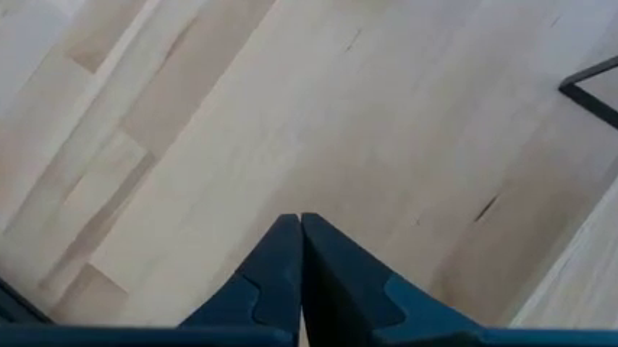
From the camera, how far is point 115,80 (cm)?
The camera is 39.0 centimetres from point 115,80.

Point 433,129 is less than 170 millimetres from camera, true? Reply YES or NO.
NO.

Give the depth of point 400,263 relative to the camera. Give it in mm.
I'd estimate 394 millimetres.

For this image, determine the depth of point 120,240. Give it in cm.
Somewhere near 38.4 centimetres.

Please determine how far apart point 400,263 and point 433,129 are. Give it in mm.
Close to 113 millimetres.

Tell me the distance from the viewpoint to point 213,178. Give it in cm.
I'd estimate 39.0 centimetres.

